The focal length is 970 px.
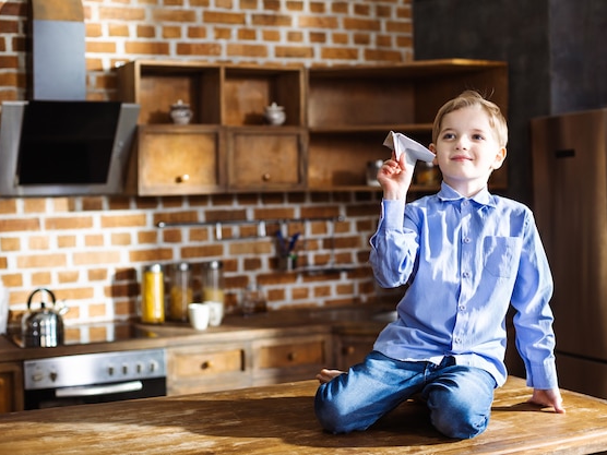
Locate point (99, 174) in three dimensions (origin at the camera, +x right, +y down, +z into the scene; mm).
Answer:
(-915, -241, 4353)

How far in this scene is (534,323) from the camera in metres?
2.59

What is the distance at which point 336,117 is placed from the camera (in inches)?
197

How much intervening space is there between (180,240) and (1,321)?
3.04 feet

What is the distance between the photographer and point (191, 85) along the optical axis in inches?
185

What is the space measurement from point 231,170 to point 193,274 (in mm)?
603

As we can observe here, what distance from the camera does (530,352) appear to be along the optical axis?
2584 mm

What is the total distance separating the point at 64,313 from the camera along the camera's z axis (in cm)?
443

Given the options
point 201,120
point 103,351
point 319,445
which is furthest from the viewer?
point 201,120

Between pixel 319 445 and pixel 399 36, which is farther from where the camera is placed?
pixel 399 36

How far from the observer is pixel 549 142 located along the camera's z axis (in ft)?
14.2

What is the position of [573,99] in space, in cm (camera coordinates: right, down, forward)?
(127, -60, 453)

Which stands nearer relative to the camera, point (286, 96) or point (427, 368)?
point (427, 368)

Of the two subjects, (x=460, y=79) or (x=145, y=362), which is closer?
(x=145, y=362)

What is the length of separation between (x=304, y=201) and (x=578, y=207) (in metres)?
1.45

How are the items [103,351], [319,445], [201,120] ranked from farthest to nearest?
1. [201,120]
2. [103,351]
3. [319,445]

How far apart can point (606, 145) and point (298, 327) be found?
1.54 metres

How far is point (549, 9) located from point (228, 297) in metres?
2.07

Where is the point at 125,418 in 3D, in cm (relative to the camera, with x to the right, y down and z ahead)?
(-47, 50, 253)

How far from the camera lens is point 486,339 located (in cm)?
251

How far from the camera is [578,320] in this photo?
418cm

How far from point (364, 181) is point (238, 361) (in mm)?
1315

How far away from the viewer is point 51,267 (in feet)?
14.6
